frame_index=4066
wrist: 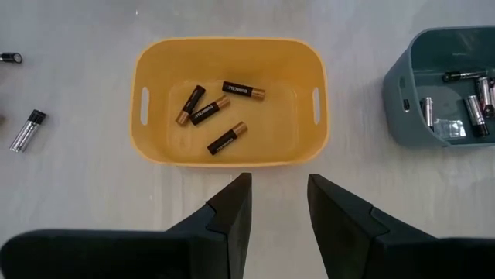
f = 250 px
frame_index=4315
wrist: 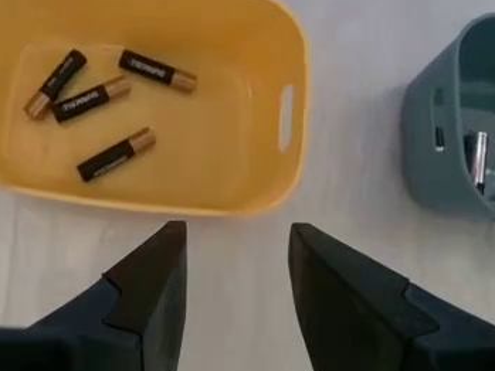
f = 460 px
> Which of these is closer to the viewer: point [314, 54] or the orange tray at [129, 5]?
orange tray at [129, 5]
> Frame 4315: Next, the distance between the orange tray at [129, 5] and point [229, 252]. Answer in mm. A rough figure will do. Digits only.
137
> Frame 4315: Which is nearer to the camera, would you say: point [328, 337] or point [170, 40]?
point [328, 337]
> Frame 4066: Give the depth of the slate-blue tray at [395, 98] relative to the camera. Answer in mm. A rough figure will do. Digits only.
238
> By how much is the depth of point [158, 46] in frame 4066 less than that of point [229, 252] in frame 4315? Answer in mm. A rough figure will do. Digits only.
44
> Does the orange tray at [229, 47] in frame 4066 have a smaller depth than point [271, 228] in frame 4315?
Yep.
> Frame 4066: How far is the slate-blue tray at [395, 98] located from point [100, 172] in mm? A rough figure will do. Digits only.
292
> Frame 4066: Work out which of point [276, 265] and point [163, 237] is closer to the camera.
point [163, 237]
